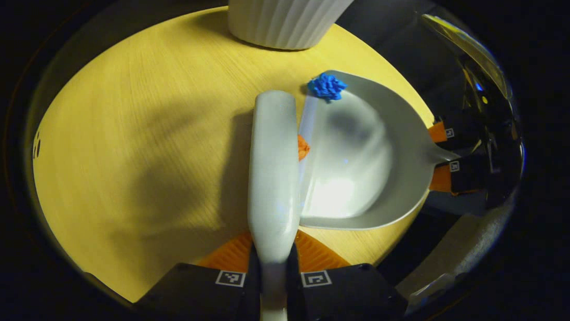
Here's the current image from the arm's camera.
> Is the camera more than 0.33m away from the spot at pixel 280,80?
no
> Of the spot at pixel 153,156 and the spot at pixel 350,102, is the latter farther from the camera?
yes
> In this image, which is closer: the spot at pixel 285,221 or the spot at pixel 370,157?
the spot at pixel 285,221
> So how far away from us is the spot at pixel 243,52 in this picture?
0.196m
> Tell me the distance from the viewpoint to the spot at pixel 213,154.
0.160m
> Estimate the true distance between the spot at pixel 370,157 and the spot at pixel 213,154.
0.194m
